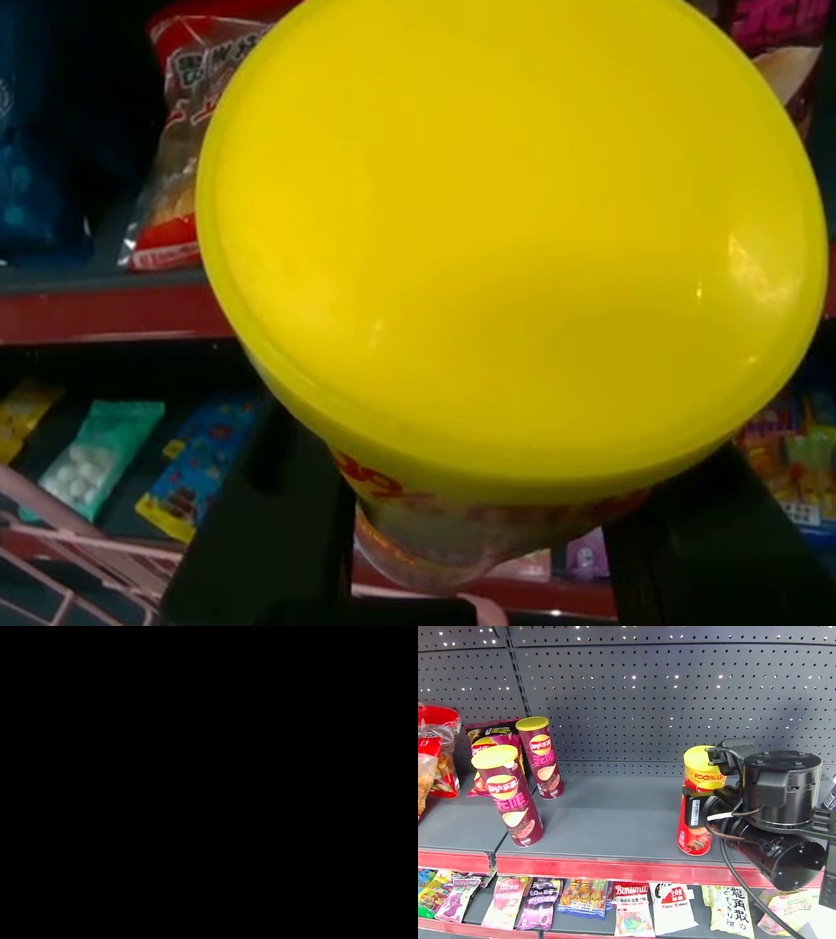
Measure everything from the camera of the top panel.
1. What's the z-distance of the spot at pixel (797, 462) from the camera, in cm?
63.5 cm
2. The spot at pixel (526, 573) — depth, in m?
0.648 m
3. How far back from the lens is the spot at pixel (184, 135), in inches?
19.2 in
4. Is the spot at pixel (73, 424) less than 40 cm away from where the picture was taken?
no
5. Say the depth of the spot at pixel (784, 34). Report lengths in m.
0.304 m
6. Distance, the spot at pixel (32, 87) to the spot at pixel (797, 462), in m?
0.786 m
